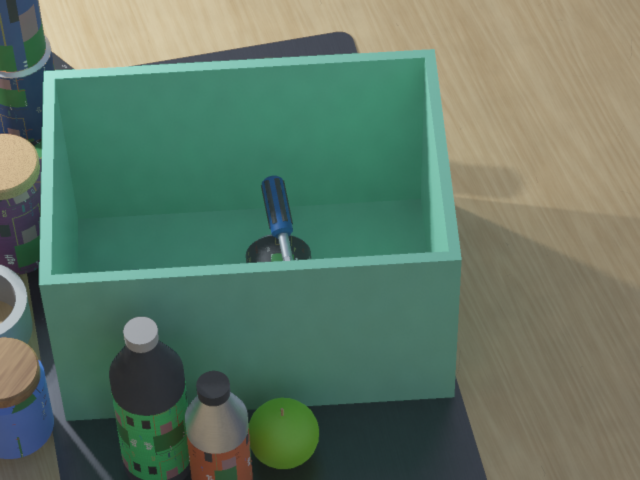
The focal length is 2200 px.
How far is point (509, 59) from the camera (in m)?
2.44
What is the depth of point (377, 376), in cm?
211.9
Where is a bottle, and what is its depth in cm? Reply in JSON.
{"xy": [218, 431], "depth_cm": 198.0}
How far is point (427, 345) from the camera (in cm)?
208.4
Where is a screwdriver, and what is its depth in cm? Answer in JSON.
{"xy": [278, 212], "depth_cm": 217.8}
